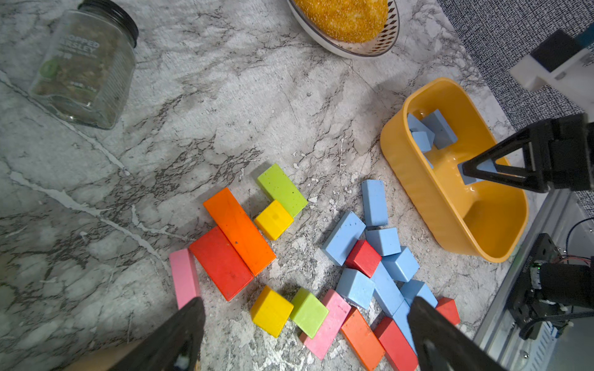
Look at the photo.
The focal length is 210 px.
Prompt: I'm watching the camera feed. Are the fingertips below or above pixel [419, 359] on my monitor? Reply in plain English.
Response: In the frame, the fingertips are above pixel [419, 359].

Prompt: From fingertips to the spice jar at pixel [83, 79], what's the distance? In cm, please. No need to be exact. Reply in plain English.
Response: Measured from the fingertips, the spice jar at pixel [83, 79] is 23 cm away.

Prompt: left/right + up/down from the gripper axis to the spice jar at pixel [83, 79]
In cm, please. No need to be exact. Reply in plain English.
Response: The sideways and vertical offset from the gripper's axis to the spice jar at pixel [83, 79] is 18 cm to the left and 9 cm up.

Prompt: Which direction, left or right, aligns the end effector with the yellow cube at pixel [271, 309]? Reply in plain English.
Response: Measured against the claw, the yellow cube at pixel [271, 309] lies left.

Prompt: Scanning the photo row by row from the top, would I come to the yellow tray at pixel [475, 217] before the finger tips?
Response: Yes.

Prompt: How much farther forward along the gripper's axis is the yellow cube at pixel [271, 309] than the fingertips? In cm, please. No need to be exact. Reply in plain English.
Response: In the pointing direction, the distance still to close between the jaws and the yellow cube at pixel [271, 309] is 6 cm.

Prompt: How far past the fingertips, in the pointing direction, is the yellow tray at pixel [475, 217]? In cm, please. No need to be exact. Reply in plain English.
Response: Looking down the gripper's axis, the fingertips are behind the yellow tray at pixel [475, 217] by 23 cm.

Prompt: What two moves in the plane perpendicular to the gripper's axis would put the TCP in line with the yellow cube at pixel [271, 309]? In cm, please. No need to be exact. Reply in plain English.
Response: To line the gripper up with the yellow cube at pixel [271, 309] in its own frame, it should move 3 cm to the left and 9 cm down.

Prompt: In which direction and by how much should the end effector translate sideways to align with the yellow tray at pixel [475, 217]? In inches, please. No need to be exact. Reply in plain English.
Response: To be in line with the yellow tray at pixel [475, 217], the fingertips should slide 11 in to the right.

